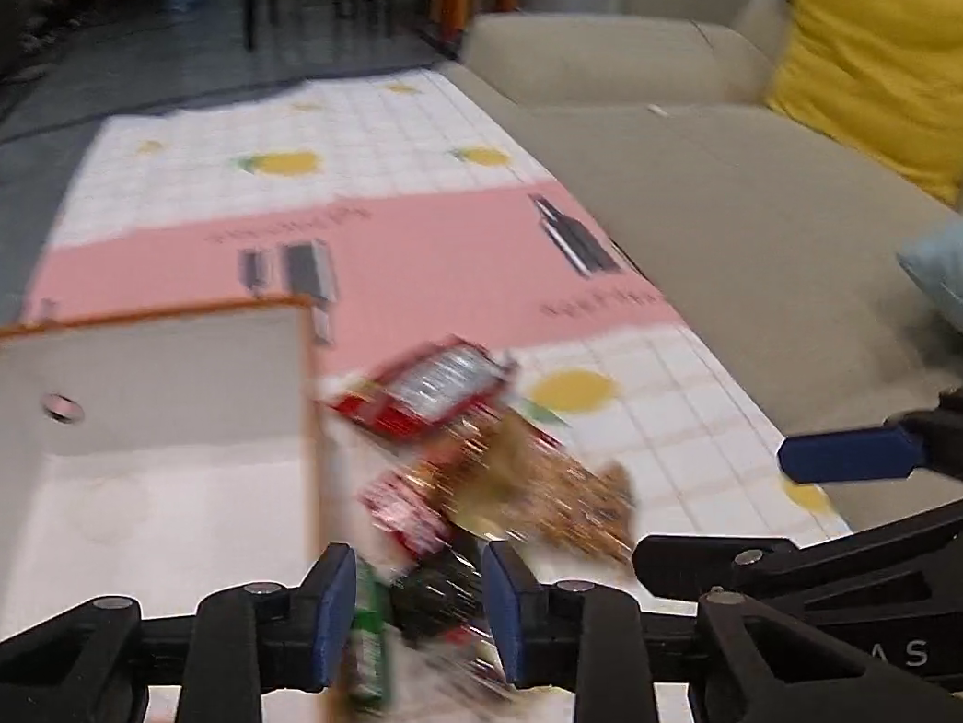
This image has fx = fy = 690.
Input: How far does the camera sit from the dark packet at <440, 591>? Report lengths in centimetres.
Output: around 34 centimetres
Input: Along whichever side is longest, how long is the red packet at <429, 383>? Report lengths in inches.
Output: around 4 inches
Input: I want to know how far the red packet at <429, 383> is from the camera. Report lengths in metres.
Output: around 0.45 metres
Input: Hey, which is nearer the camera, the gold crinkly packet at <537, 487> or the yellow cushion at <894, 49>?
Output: the gold crinkly packet
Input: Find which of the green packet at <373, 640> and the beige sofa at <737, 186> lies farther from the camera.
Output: the beige sofa
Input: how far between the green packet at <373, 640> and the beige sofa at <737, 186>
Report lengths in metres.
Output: around 0.72 metres
